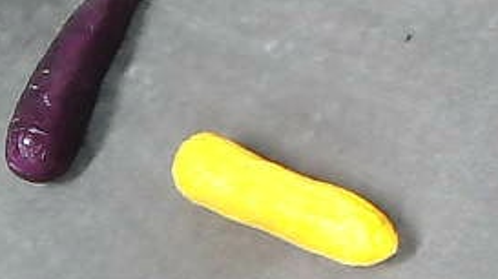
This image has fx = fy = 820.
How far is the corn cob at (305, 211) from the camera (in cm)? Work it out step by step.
Real span: about 13.0 cm
Edges: (174, 156), (397, 250)
Span in pixels = sqrt((397 - 174)^2 + (250 - 156)^2) = 242 px
Distance = focal length * real span / span in pixels = 820 * 13.0 / 242 = 44.0 cm
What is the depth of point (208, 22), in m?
0.522
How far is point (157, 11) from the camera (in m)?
0.537
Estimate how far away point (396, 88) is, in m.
0.465
